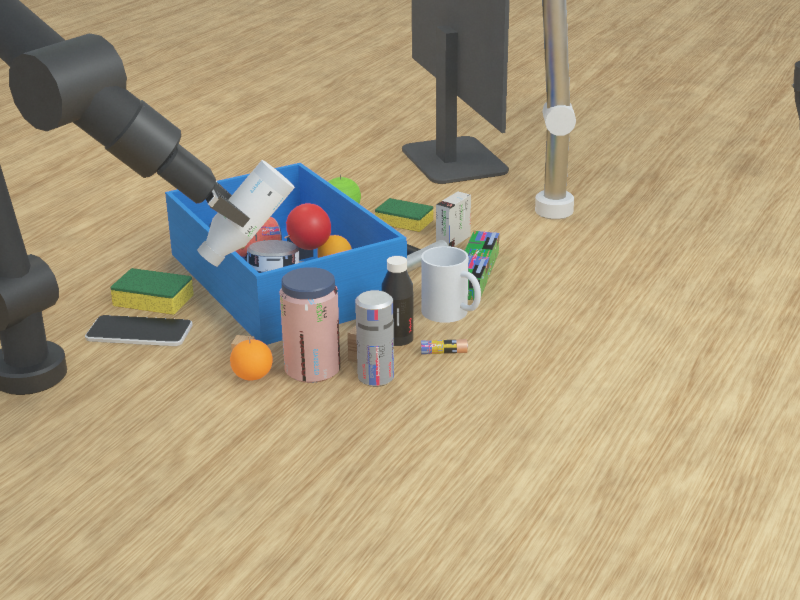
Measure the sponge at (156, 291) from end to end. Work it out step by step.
Actual span ≈ 12.8 cm
Edges: (112, 285), (191, 296)
Span in the image = √((191 - 112)² + (296 - 285)²) = 80 px
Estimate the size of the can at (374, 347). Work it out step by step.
Actual span ≈ 14.0 cm
Edges: (373, 291), (376, 386)
Span in the image = √((376 - 373)² + (386 - 291)²) = 95 px
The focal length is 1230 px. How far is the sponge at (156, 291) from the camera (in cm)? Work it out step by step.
Depth = focal length × actual span / span in the image = 1230 × 12.8 / 80 = 196.8 cm
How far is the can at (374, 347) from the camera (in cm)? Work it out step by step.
Depth = focal length × actual span / span in the image = 1230 × 14.0 / 95 = 181.3 cm
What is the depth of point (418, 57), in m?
2.654
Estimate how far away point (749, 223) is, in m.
2.263
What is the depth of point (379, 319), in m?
1.722
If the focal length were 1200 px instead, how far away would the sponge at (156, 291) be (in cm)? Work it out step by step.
Depth = focal length × actual span / span in the image = 1200 × 12.8 / 80 = 192.0 cm
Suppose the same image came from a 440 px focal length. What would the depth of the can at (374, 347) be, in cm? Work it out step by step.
Depth = focal length × actual span / span in the image = 440 × 14.0 / 95 = 64.8 cm
